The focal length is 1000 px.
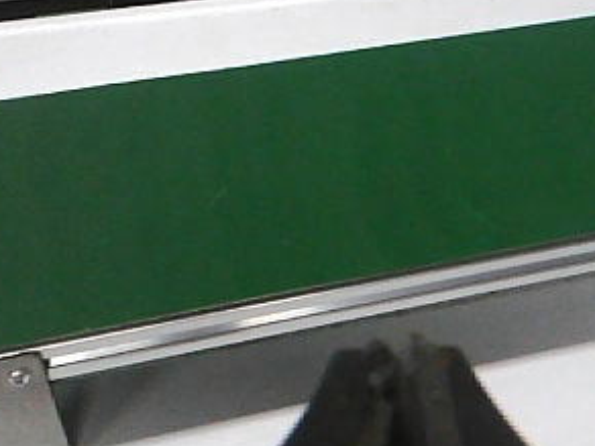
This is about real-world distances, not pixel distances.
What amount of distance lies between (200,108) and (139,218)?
73 millimetres

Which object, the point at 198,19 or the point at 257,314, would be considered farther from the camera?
the point at 198,19

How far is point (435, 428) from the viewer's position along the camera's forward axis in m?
0.095

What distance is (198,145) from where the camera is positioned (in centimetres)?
44.6

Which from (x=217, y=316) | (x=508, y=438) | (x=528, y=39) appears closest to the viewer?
(x=508, y=438)

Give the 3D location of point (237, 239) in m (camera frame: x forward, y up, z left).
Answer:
(0.403, -0.006, 0.024)

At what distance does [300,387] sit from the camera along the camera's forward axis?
43.6 centimetres

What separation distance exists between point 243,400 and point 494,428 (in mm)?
344

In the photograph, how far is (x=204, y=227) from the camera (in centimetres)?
40.9

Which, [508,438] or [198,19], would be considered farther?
[198,19]

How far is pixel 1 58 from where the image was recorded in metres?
0.612

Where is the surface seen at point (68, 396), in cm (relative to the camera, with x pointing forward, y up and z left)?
(43.8, -7.3, 9.6)

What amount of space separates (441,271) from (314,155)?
0.277 feet

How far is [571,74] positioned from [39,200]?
0.819ft

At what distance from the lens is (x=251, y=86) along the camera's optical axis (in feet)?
1.558

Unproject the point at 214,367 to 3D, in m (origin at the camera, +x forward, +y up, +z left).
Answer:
(0.446, -0.063, 0.036)

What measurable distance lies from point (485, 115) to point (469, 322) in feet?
0.315

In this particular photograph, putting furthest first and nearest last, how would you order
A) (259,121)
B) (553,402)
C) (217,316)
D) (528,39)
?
(528,39)
(259,121)
(553,402)
(217,316)

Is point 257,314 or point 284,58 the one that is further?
point 284,58

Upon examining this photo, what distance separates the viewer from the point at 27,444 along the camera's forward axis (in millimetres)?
402

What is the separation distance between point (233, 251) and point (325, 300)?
43mm

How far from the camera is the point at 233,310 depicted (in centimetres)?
38.0

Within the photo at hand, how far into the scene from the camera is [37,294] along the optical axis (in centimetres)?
38.7
